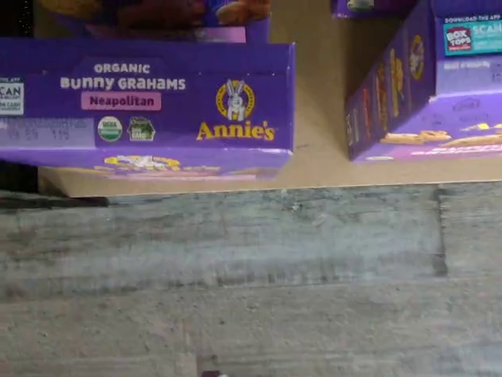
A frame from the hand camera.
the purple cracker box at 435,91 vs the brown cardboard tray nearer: The purple cracker box.
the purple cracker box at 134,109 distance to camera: 7 inches.
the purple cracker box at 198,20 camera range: 12 inches.
